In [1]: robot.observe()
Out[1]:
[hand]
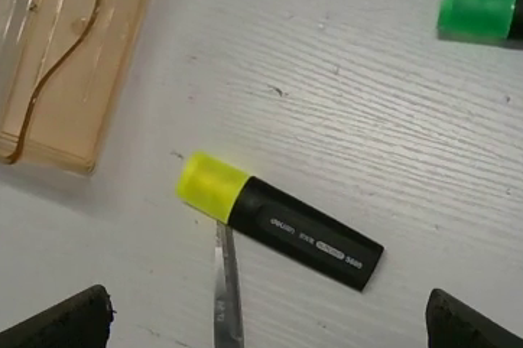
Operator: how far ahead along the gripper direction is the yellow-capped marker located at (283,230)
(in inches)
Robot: 3.6 inches.
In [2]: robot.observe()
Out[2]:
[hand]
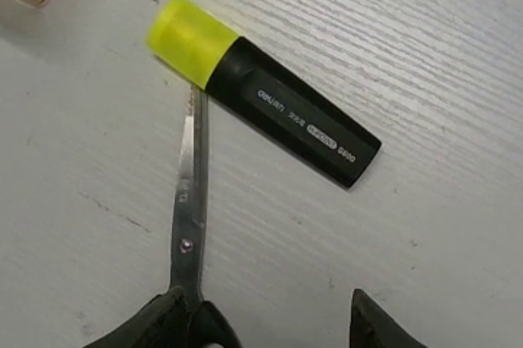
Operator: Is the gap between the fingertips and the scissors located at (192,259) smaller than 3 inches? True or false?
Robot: False.
